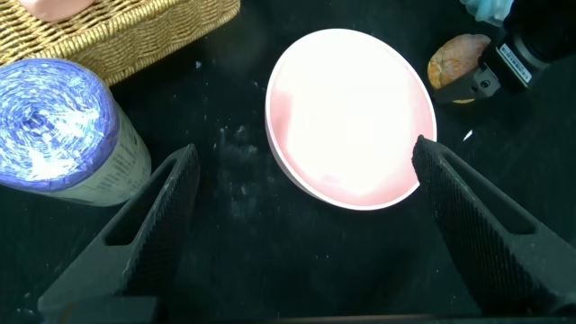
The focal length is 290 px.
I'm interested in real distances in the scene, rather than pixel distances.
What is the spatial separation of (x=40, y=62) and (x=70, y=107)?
0.027 m

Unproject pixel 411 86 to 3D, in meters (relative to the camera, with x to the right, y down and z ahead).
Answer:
(0.115, -0.066, 0.257)

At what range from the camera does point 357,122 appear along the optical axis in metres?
0.290

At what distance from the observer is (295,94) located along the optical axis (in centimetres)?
26.5

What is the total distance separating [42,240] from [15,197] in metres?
0.038

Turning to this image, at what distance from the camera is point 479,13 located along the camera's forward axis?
0.376 meters

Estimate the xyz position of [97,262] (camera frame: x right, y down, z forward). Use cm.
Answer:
(-4.2, 2.3, 6.5)

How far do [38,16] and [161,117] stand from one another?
116 mm

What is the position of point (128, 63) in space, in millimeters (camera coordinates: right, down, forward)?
(-128, -81, 239)

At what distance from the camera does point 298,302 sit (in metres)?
0.255

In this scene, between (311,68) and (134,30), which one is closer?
(134,30)

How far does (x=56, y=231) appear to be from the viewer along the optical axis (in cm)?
21.5

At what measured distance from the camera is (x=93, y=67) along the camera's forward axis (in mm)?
213

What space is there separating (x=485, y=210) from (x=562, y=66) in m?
0.522

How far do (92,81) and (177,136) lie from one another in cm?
11.8

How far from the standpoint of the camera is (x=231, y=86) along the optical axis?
0.279m

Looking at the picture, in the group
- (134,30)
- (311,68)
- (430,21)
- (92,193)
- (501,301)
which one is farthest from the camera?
(430,21)

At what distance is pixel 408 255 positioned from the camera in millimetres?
294

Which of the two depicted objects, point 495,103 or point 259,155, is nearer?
point 259,155

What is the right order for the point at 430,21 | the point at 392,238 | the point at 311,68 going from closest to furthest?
1. the point at 311,68
2. the point at 392,238
3. the point at 430,21

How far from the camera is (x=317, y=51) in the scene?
244mm

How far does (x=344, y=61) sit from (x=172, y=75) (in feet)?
0.515

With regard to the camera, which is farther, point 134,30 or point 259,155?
point 259,155
